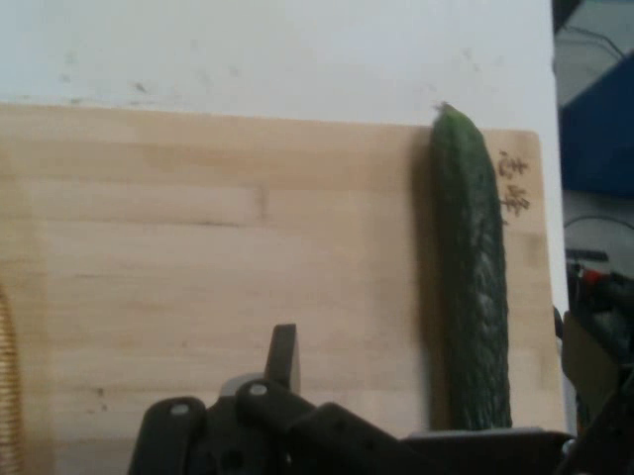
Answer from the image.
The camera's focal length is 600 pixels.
Find the board and give the pixel. (199, 248)
Quick one: depth of the cucumber at (475, 278)? ~0.334 meters
